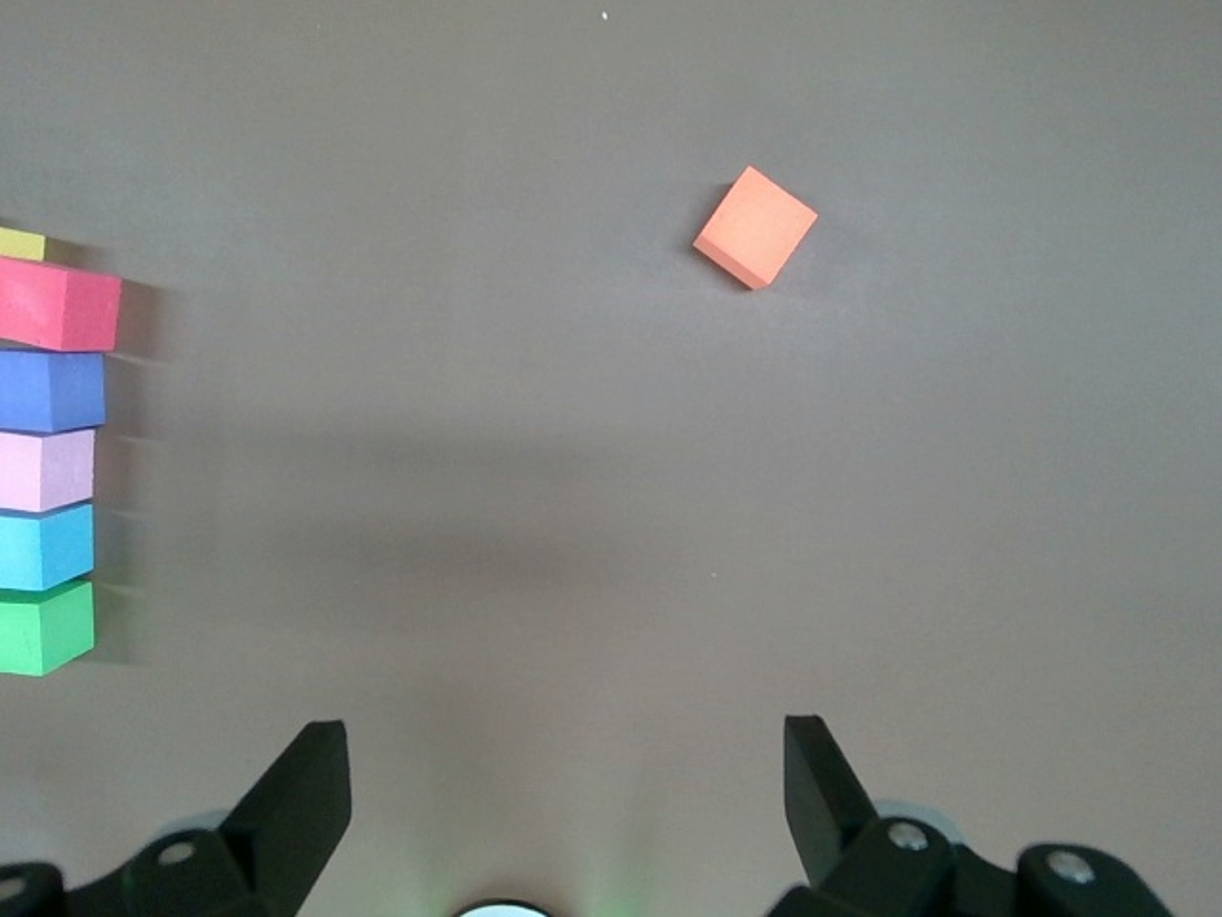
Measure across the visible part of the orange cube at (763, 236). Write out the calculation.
Actual size ≈ 6.0 cm
Edge pixels: (720, 205), (789, 254)
Apparent size = √((789 − 720)² + (254 − 205)²) = 85 px
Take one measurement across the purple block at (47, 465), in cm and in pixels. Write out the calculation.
Actual size ≈ 5.8 cm
Edge pixels: (47, 436), (47, 509)
Apparent size = 509 − 436 = 73 px
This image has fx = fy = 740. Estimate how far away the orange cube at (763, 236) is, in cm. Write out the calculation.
Distance from the camera = focal length × actual size ÷ apparent size = 740 × 6.0 ÷ 85 = 52.2 cm
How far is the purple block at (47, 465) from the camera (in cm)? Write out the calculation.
Distance from the camera = focal length × actual size ÷ apparent size = 740 × 5.8 ÷ 73 = 58.8 cm
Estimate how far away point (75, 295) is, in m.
0.553
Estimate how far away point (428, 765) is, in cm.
66.5
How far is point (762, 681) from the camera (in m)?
0.647
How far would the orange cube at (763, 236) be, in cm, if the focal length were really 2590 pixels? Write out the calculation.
Distance from the camera = focal length × actual size ÷ apparent size = 2590 × 6.0 ÷ 85 = 182.8 cm
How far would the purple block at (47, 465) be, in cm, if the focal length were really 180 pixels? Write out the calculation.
Distance from the camera = focal length × actual size ÷ apparent size = 180 × 5.8 ÷ 73 = 14.3 cm
